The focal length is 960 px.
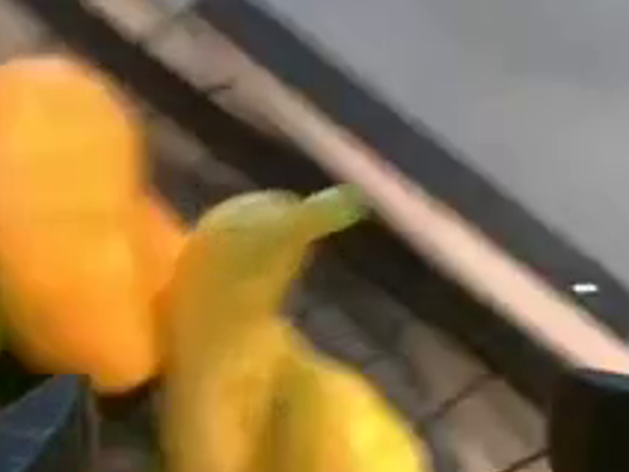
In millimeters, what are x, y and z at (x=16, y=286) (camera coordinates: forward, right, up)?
(289, -92, -16)

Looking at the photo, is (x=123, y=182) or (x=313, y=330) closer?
(x=123, y=182)

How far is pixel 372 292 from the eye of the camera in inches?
15.57

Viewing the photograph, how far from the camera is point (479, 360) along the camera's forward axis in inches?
15.48

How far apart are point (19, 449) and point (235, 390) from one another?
0.778 feet

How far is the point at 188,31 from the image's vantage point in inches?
16.55

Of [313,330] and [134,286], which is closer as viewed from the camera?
[134,286]

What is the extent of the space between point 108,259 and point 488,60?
3.920ft

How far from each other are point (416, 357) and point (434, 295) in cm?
2.6

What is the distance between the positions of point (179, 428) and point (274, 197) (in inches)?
3.50

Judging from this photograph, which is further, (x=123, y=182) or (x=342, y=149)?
(x=342, y=149)

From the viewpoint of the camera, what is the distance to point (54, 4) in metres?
0.422

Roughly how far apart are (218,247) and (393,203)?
0.129 meters

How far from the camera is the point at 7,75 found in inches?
12.13

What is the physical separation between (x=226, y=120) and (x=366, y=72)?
1.007 metres

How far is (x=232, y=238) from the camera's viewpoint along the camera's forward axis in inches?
11.24

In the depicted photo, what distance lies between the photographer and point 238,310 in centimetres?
30.0

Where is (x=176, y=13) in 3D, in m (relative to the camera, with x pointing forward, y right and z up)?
(0.423, -0.062, 0.098)

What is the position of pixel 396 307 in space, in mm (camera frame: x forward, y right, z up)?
(395, 32, -29)

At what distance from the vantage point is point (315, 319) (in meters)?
0.389

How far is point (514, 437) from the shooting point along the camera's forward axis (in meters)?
0.386
